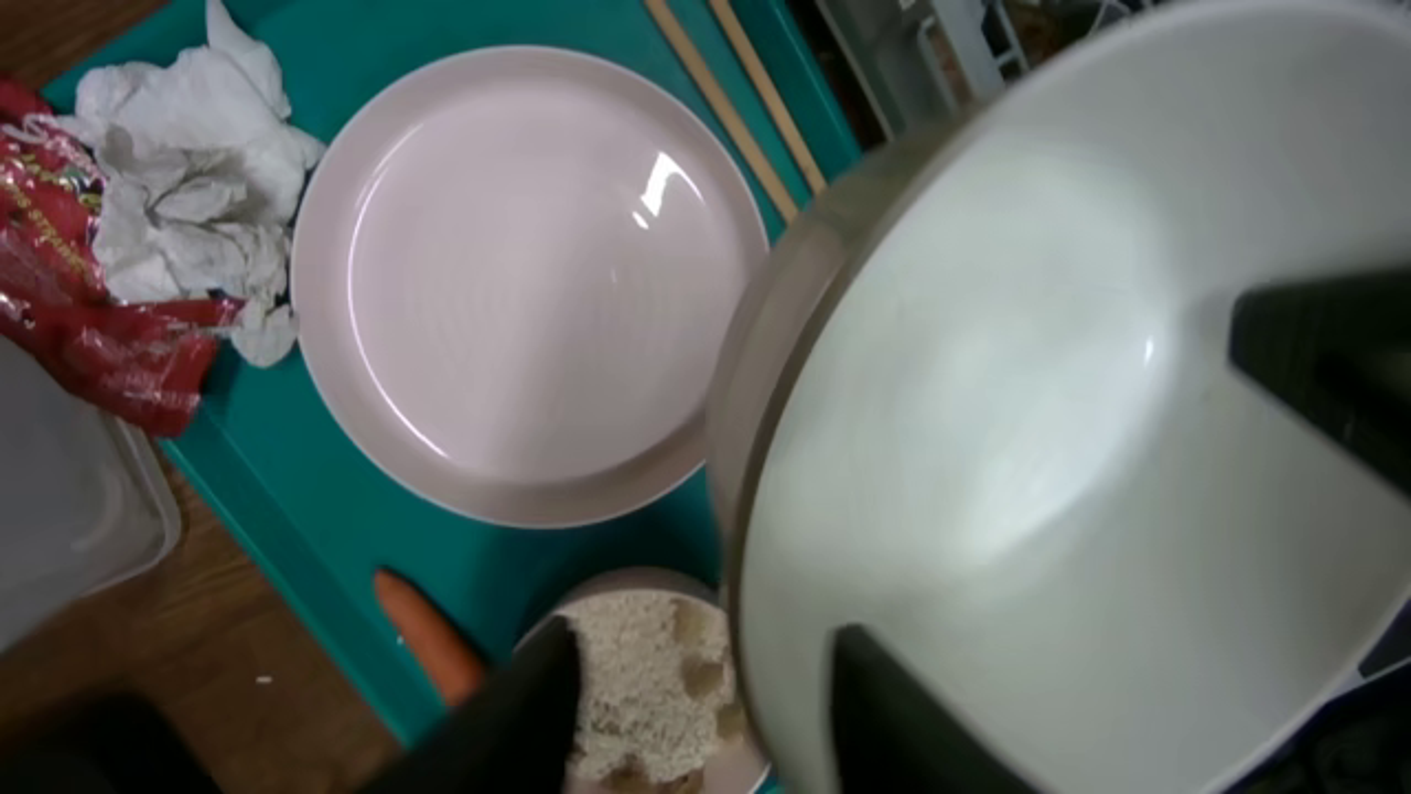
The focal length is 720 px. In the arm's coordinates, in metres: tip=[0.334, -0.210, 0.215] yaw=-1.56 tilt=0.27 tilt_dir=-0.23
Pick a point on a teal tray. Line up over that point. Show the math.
Teal tray: at (325, 521)
Where the gripper would land: (672, 383)
Gap right in the picture ≈ -0.154 m
Gap up in the picture ≈ -0.062 m
Picture right, in the arm's axes = (cos(yaw), sin(yaw)) = (cos(-1.56), sin(-1.56)) = (0.011, -1.000)
Picture up, in the arm's axes = (-sin(yaw), cos(yaw)) = (1.000, 0.011)
Move = gap right * picture right + gap up * picture up = -0.154 * (0.011, -1.000) + (-0.062) * (1.000, 0.011) = (-0.064, 0.153) m
Goal = tip + move = (0.334, -0.210) + (-0.064, 0.153) = (0.270, -0.057) m
Length of the move = sqrt((-0.064)^2 + 0.153^2) = 0.166 m
Lined up before the move (within 0.02 m)? 0.166 >= 0.02, so no
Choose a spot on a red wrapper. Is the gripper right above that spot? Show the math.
Red wrapper: at (124, 353)
Where the gripper would land: (672, 383)
Gap right in the picture ≈ -0.203 m
Gap up in the picture ≈ 0.016 m
Picture right, in the arm's axes = (cos(yaw), sin(yaw)) = (cos(-1.56), sin(-1.56)) = (0.011, -1.000)
Picture up, in the arm's axes = (-sin(yaw), cos(yaw)) = (1.000, 0.011)
Move = gap right * picture right + gap up * picture up = -0.203 * (0.011, -1.000) + 0.016 * (1.000, 0.011) = (0.014, 0.203) m
Goal = tip + move = (0.334, -0.210) + (0.014, 0.203) = (0.348, -0.007) m
Length of the move = sqrt(0.014^2 + 0.203^2) = 0.203 m
Lined up (within 0.02 m)? 0.203 >= 0.02, so no
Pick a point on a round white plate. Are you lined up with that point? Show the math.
Round white plate: at (532, 245)
Where the gripper would land: (672, 383)
Gap right in the picture ≈ -0.056 m
Gap up in the picture ≈ 0.057 m
Picture right, in the arm's axes = (cos(yaw), sin(yaw)) = (cos(-1.56), sin(-1.56)) = (0.011, -1.000)
Picture up, in the arm's axes = (-sin(yaw), cos(yaw)) = (1.000, 0.011)
Move = gap right * picture right + gap up * picture up = -0.056 * (0.011, -1.000) + 0.057 * (1.000, 0.011) = (0.056, 0.057) m
Goal = tip + move = (0.334, -0.210) + (0.056, 0.057) = (0.390, -0.153) m
Length of the move = sqrt(0.056^2 + 0.057^2) = 0.080 m
Lined up (within 0.02 m)? 0.080 >= 0.02, so no
